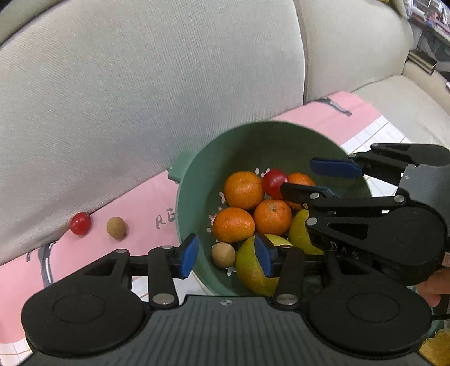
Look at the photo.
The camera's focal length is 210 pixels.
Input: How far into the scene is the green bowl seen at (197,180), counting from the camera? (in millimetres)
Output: 205 mm
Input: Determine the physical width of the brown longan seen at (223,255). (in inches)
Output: 0.9 in
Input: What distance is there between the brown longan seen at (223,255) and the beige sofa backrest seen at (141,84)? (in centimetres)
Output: 21.1 cm
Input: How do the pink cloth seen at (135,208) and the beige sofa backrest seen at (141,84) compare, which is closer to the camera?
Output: the beige sofa backrest
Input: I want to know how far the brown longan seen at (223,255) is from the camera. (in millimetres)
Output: 194 mm
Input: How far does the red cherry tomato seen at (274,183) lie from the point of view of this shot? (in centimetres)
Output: 21.6 cm
